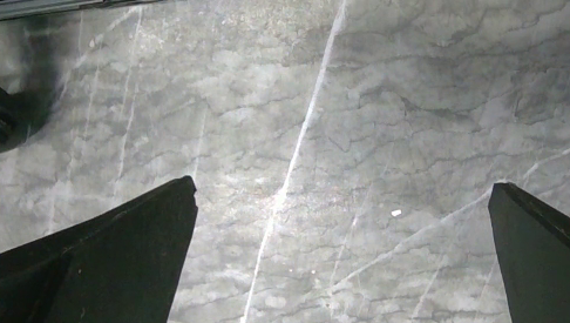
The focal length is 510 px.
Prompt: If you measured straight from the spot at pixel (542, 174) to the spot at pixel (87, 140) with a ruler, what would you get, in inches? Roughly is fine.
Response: The 3D distance between the spot at pixel (542, 174) and the spot at pixel (87, 140) comes to 8 inches.

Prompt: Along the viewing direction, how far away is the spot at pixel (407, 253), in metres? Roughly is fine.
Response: The spot at pixel (407, 253) lies at roughly 0.22 metres from the camera.

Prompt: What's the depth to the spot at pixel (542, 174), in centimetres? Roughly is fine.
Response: The spot at pixel (542, 174) sits 19 centimetres from the camera.

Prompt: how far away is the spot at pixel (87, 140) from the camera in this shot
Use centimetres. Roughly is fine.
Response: The distance from the camera to the spot at pixel (87, 140) is 25 centimetres.

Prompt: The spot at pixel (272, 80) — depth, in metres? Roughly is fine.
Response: The distance between the lens and the spot at pixel (272, 80) is 0.21 metres.

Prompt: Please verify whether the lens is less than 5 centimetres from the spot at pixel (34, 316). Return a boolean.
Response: False

